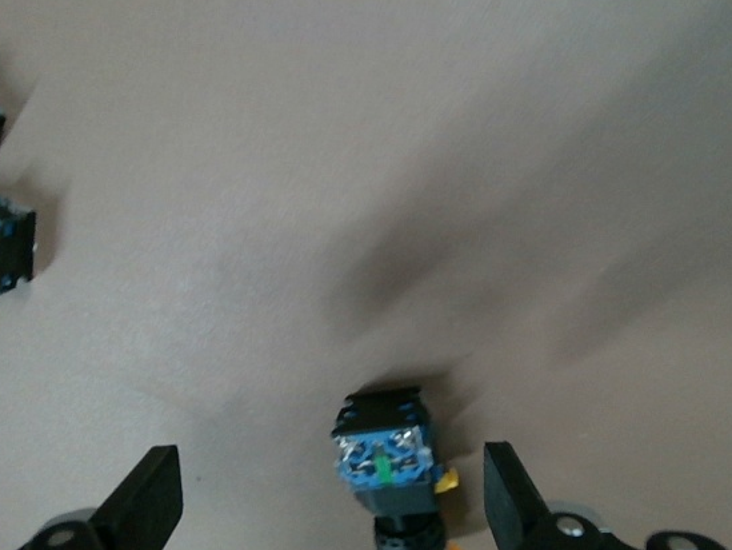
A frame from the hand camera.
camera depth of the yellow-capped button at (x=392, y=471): 19 cm.
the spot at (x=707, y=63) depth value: 16 cm.
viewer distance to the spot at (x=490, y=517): 14 cm.
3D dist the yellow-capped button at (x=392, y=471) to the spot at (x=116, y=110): 17 cm.
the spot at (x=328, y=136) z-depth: 19 cm.
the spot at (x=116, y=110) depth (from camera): 20 cm.
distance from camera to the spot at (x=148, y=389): 23 cm.
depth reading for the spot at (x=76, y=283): 22 cm.
